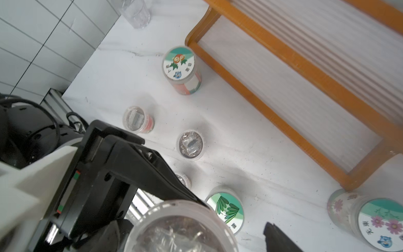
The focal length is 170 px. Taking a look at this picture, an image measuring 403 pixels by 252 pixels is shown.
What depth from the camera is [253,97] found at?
43.4 cm

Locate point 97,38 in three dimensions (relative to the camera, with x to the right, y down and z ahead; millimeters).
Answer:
(-373, -293, 610)

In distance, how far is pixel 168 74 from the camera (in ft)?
1.32

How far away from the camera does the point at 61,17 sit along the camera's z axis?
1.610ft

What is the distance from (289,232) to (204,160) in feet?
0.78

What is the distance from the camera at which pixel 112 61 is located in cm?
54.0

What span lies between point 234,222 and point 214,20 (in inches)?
18.76

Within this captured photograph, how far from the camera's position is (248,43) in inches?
18.77

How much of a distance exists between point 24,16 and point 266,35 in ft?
1.93

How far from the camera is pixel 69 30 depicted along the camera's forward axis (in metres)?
0.53

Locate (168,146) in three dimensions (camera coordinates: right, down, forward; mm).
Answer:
(-92, 52, 462)

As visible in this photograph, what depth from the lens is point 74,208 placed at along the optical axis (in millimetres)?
108

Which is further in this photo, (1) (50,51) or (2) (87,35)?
(2) (87,35)

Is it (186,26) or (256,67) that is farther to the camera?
(186,26)

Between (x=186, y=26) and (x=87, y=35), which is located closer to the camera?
(x=186, y=26)

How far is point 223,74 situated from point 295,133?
21.5 centimetres

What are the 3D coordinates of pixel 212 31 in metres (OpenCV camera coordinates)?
(0.028, -0.245, 0.500)

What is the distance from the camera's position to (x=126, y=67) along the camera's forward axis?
528 millimetres

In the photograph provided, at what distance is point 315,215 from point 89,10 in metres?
0.81

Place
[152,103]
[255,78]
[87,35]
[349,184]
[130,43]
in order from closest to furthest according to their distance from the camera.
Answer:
[349,184], [255,78], [152,103], [130,43], [87,35]

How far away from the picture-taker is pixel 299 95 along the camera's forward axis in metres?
0.43

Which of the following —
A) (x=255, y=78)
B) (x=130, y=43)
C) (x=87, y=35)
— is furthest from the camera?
(x=87, y=35)

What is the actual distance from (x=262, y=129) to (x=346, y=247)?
0.28 metres
